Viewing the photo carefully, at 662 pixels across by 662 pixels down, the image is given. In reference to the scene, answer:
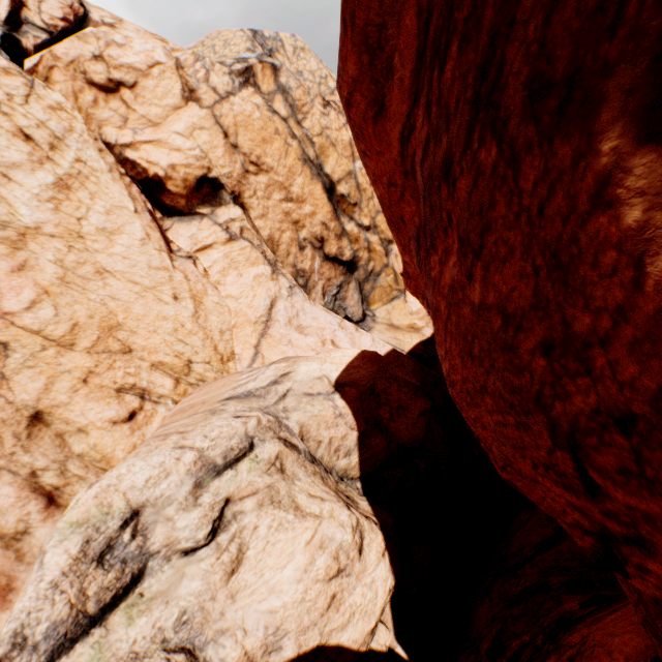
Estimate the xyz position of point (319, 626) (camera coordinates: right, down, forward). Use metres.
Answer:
(-0.23, 5.71, 6.40)

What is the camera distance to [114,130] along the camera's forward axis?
53.1 ft

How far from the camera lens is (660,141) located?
1095 mm

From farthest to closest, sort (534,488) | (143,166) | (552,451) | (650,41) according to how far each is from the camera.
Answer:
(143,166) → (534,488) → (552,451) → (650,41)

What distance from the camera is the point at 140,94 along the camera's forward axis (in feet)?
55.9

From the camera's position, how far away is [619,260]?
127 cm

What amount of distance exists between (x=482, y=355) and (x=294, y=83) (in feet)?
77.3

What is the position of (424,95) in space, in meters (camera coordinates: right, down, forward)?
(0.74, -1.86, 2.62)

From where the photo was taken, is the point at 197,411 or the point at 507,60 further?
the point at 197,411

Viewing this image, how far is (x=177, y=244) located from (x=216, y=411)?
1165 centimetres

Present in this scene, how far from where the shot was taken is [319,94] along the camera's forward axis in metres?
21.7

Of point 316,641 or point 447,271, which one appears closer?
point 447,271

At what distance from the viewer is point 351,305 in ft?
78.5

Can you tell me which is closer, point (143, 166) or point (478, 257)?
point (478, 257)

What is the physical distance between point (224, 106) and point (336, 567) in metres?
21.3

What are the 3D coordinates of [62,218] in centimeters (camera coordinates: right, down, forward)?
(-986, -412, 1216)

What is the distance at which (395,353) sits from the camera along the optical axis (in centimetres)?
1451

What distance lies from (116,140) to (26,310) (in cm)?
1109

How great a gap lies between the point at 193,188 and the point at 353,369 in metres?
13.5

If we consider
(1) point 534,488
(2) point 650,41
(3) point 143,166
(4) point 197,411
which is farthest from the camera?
(3) point 143,166

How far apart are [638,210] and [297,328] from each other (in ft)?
46.8

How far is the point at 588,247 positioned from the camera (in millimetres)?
1410

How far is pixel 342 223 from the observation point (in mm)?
22547
